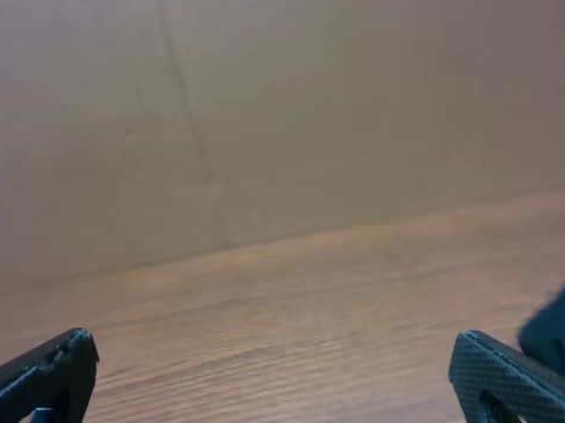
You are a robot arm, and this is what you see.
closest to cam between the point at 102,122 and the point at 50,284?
The point at 102,122
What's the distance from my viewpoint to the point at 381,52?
21.3 inches
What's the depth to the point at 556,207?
22.1 inches
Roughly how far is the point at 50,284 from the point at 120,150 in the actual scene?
11.6 inches
